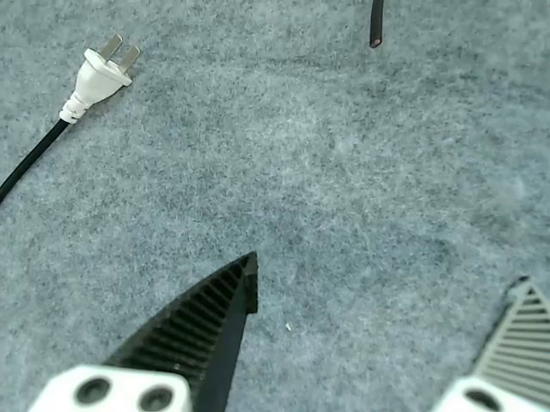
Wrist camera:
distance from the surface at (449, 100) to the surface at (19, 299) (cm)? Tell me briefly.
Somewhere around 21.5 centimetres.
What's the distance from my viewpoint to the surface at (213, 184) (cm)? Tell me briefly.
Depth: 17.4 centimetres.
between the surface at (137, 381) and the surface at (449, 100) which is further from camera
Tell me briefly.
My answer is the surface at (449, 100).
